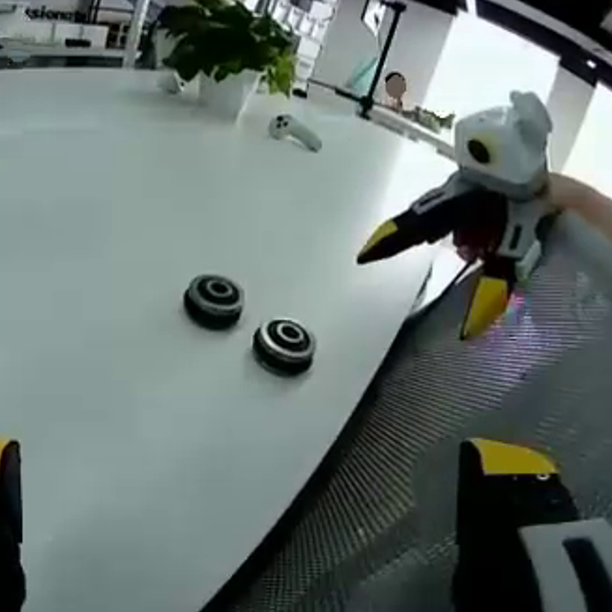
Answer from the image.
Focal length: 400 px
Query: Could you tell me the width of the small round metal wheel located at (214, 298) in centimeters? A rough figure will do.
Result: 4 cm
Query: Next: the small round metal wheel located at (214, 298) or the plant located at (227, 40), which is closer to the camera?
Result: The small round metal wheel
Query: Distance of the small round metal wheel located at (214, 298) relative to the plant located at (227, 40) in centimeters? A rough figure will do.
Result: 75 cm
